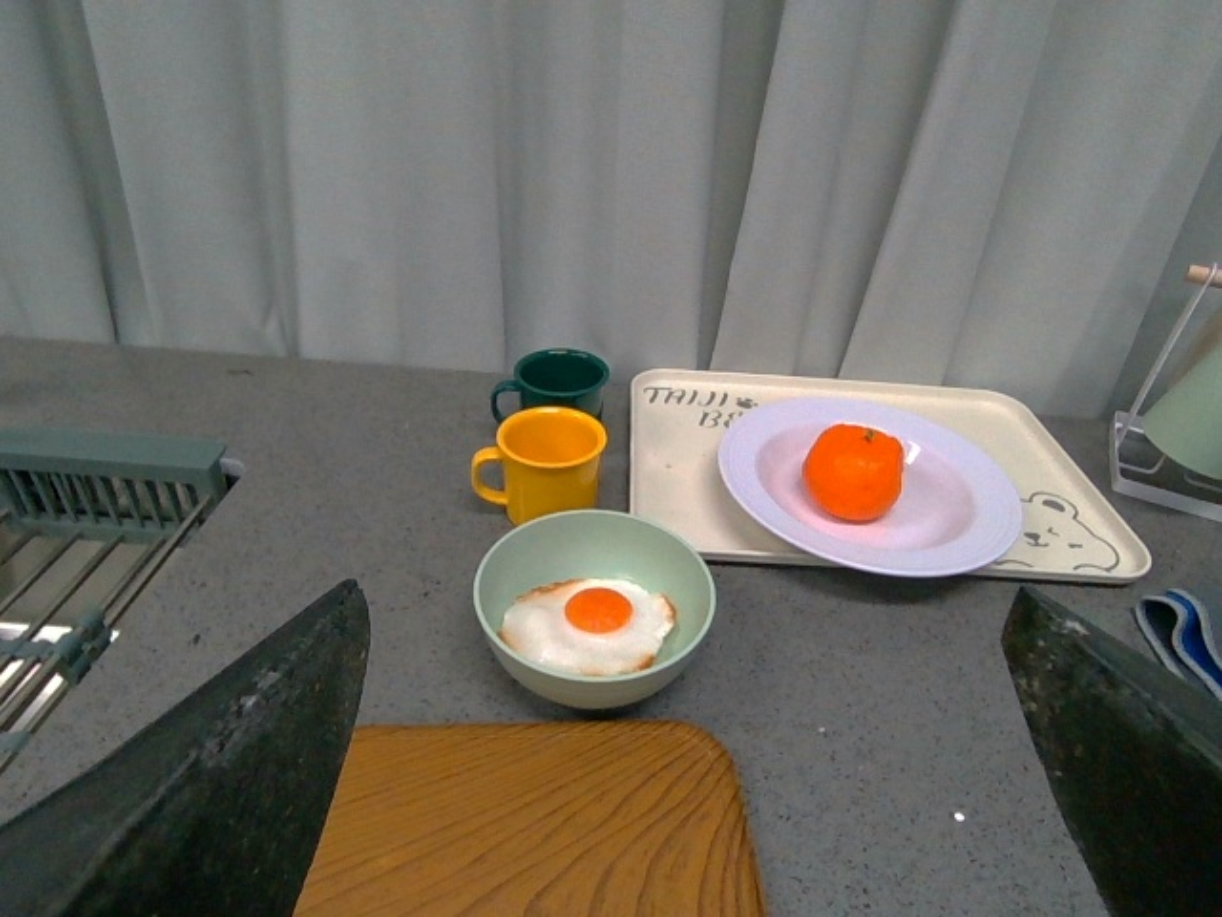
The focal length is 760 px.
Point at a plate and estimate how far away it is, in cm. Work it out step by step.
Pixel: (951, 520)
Endpoints: (723, 441), (1018, 532)
Apparent span = sqrt((1018 - 723)^2 + (532 - 441)^2) = 309 px
True span: about 22.6 cm
Depth = focal length * true span / apparent span = 760 * 22.6 / 309 = 55.6 cm
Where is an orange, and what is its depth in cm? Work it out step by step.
Pixel: (854, 463)
Endpoints: (806, 456), (900, 488)
Apparent span = sqrt((900 - 806)^2 + (488 - 456)^2) = 99 px
True span: about 7.1 cm
Depth = focal length * true span / apparent span = 760 * 7.1 / 99 = 54.5 cm
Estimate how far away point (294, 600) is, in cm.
48.2
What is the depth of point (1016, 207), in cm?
63.8
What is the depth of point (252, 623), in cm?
46.3
